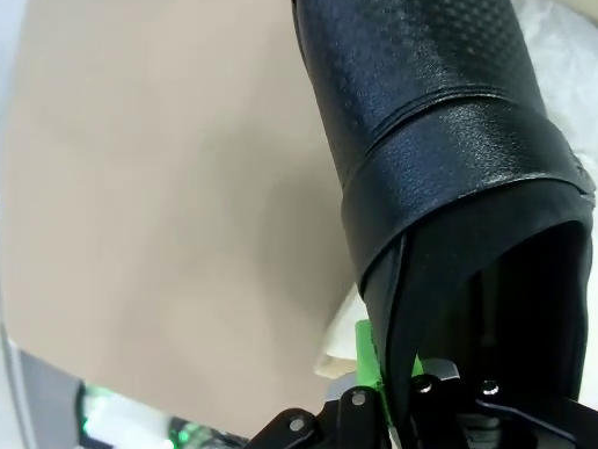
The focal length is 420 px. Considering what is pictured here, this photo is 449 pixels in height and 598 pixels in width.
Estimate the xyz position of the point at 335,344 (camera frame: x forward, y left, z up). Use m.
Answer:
(0.418, -0.037, -0.123)

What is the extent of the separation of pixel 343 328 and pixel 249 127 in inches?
8.55

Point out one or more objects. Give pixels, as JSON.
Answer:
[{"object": "shoe", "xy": [443, 145]}]

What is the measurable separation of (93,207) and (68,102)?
12.0cm

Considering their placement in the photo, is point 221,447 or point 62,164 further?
point 221,447

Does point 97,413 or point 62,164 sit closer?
point 62,164

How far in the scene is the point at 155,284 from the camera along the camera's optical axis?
17.65 inches

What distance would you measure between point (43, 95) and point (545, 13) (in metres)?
0.502

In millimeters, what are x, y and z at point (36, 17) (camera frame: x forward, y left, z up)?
(378, 309, 241)

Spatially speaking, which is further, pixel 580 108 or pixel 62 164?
pixel 62 164

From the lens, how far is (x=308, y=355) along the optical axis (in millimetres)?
444

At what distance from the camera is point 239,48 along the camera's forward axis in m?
0.369

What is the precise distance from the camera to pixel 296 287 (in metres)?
0.425

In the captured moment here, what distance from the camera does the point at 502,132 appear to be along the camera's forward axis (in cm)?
9.3

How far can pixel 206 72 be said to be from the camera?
14.91 inches

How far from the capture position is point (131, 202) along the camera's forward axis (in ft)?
1.395

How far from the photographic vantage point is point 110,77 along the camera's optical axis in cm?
39.1
